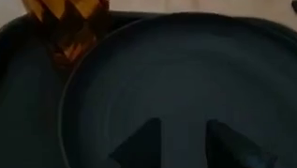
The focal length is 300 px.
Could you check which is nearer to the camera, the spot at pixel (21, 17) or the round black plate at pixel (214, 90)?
round black plate at pixel (214, 90)

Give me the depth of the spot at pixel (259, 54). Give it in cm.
32.1

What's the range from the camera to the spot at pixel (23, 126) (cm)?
28.0

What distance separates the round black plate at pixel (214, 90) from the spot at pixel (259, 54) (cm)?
6.8

